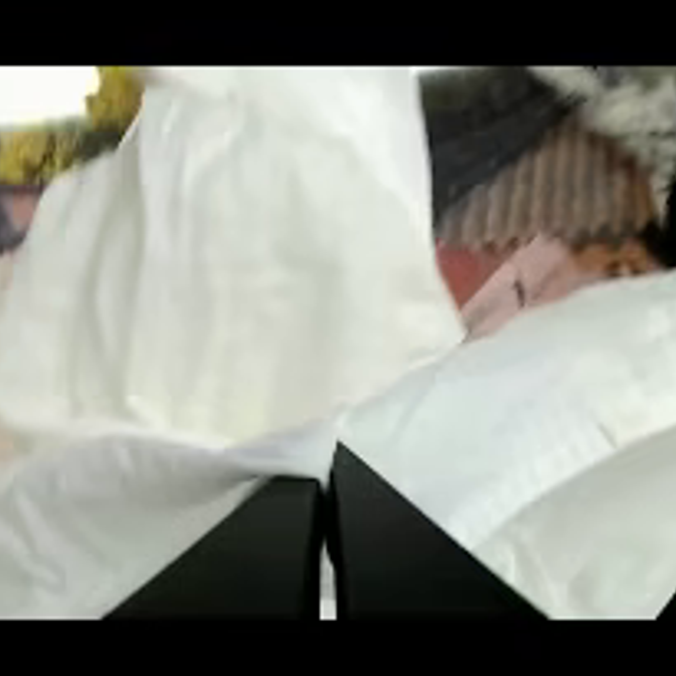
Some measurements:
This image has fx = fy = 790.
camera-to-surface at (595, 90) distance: 79.3 cm.
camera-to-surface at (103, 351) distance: 41.1 cm.
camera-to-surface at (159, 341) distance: 42.2 cm.
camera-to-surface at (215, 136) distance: 46.4 cm.
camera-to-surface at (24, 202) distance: 45.3 cm.
